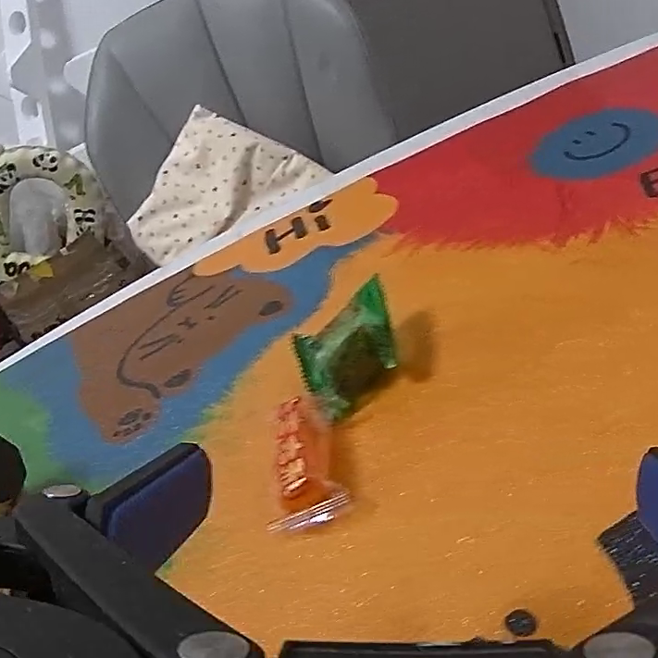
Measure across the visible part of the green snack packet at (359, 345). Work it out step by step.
Actual size ≈ 5.1 cm
Opposite edges: (306, 385), (391, 323)
Size in pixels = √((391 − 306)² + (385 − 323)²) = 105 px
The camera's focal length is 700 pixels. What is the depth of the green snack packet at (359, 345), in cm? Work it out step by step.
Distance = focal length × actual size / size in pixels = 700 × 5.1 / 105 = 34.0 cm
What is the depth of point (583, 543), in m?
0.229
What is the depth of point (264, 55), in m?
1.007
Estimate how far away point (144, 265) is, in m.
1.801
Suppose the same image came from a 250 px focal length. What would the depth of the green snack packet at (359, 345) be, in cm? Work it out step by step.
Distance = focal length × actual size / size in pixels = 250 × 5.1 / 105 = 12.1 cm
